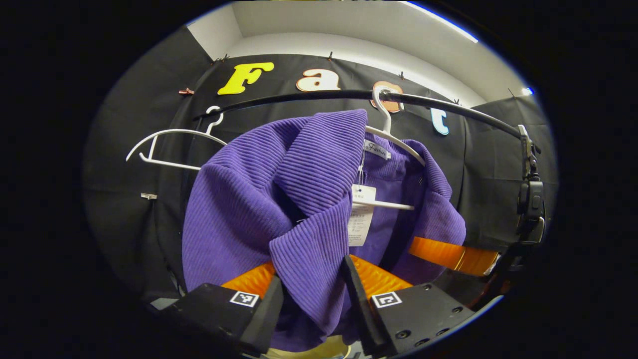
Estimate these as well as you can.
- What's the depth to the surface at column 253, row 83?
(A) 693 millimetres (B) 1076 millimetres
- A
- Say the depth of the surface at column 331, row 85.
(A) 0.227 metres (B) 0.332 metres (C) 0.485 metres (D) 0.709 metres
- D
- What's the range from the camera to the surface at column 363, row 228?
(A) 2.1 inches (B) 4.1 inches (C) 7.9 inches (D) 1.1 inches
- C
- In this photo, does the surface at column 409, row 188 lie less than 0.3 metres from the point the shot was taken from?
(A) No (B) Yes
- B
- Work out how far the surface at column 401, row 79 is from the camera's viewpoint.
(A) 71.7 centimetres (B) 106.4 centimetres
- A
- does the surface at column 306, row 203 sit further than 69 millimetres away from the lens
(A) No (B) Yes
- B
